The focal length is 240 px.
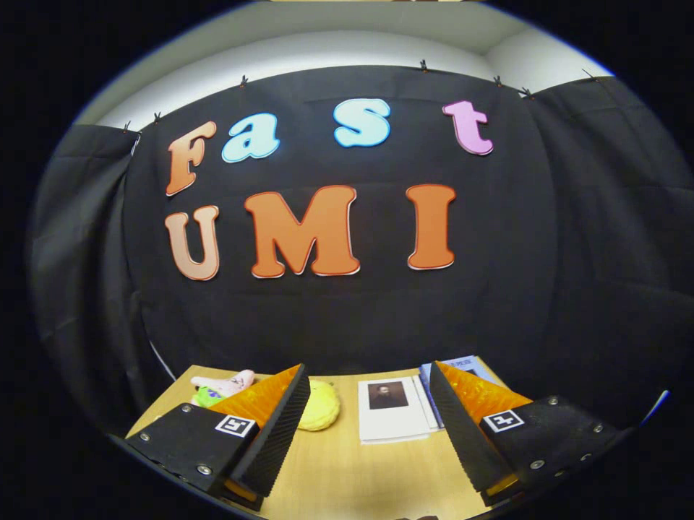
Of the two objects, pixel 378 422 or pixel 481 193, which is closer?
pixel 378 422

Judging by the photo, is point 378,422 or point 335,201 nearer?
point 378,422

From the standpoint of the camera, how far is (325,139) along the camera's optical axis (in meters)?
0.696

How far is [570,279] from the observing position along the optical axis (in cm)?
63.8

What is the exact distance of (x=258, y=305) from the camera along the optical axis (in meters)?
0.788

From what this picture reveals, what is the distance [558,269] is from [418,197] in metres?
0.665

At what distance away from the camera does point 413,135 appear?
67.2 centimetres

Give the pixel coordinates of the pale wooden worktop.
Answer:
[348, 477]

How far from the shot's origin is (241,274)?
78.0cm

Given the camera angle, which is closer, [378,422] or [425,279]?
[378,422]

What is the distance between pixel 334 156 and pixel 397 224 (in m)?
0.327

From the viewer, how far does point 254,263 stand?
2.526ft

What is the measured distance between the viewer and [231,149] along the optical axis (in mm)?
729

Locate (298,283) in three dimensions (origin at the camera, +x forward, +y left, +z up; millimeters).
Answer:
(764, 159, -87)

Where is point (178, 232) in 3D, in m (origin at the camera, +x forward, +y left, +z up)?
(0.788, 0.695, 0.137)

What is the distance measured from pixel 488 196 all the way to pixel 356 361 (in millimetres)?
817

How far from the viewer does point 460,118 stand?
2.118 ft

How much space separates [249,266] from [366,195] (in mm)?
474
